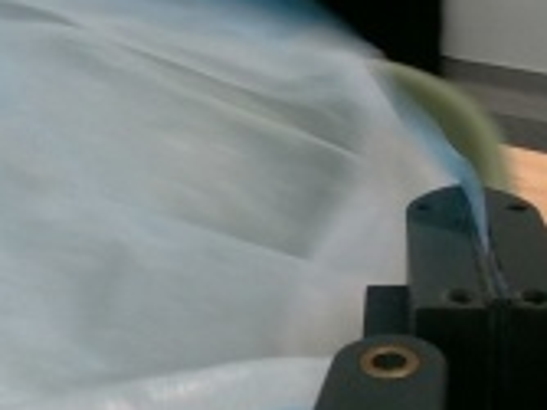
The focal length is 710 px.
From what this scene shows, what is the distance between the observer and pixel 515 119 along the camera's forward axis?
1.861m

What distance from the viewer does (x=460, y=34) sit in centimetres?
197.6

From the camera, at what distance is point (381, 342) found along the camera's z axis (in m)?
0.073

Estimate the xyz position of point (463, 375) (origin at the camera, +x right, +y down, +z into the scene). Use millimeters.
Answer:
(21, 19, 78)

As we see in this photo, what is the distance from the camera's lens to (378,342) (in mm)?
74

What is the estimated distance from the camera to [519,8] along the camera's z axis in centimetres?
183.2

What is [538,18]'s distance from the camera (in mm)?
1810

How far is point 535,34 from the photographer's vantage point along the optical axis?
1.841m

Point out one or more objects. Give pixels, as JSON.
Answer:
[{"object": "bag", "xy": [40, 224]}]

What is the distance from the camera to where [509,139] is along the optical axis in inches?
70.35
